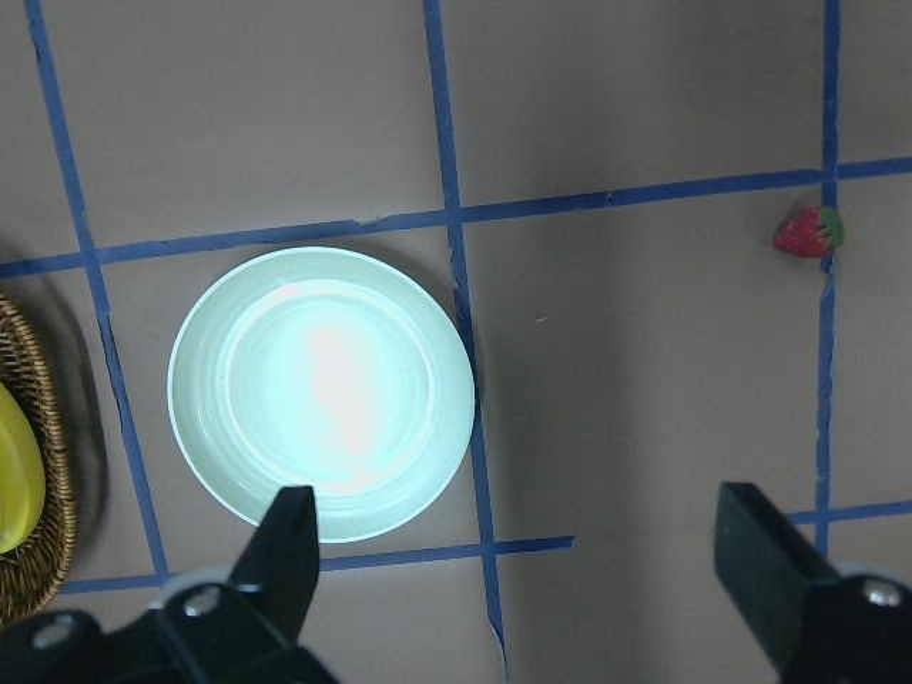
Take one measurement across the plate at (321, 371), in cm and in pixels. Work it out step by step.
Physical size ≈ 19.7 cm
Edges: (171, 354), (469, 430)
Size in pixels = √((469 - 171)² + (430 - 354)²) = 308 px
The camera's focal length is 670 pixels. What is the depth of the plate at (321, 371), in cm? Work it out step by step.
Depth = focal length × physical size / size in pixels = 670 × 19.7 / 308 = 42.9 cm
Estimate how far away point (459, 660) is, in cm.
50.0
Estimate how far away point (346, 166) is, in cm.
41.9
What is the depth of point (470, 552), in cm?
48.0
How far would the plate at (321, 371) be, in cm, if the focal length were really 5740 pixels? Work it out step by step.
Depth = focal length × physical size / size in pixels = 5740 × 19.7 / 308 = 367.1 cm
